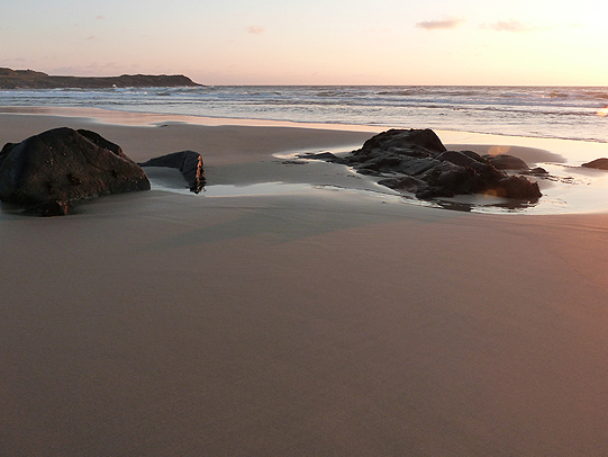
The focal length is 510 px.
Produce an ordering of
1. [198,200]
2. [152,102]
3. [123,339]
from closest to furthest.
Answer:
[123,339]
[198,200]
[152,102]

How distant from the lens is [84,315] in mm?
2170

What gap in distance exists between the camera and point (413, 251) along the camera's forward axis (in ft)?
10.5

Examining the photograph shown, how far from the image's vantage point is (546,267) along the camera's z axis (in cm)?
297

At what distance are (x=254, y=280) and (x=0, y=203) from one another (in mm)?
2995

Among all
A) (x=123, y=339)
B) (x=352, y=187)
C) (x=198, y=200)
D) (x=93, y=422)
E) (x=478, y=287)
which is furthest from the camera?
(x=352, y=187)

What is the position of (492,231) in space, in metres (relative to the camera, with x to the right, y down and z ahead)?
(1.37, 0.02, 3.74)

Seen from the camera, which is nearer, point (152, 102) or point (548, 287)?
point (548, 287)

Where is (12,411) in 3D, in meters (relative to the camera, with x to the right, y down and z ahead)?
(-0.88, 0.55, 1.54)

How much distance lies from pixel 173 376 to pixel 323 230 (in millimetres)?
2056

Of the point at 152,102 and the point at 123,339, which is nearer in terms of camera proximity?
the point at 123,339

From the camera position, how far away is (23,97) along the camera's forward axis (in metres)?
37.8

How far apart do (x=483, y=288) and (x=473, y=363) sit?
0.80 meters

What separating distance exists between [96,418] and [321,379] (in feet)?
2.38

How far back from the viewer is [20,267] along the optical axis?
9.07 feet

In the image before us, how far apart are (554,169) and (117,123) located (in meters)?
12.4

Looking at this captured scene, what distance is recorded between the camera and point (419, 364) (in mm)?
1874

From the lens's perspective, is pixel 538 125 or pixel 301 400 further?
pixel 538 125

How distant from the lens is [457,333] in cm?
211

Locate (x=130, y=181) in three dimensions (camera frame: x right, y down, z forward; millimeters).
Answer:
(-1718, -463, 5043)

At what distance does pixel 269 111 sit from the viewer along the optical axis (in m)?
23.5

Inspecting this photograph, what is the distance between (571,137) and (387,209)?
34.0 ft

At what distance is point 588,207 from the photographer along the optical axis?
5.16 m
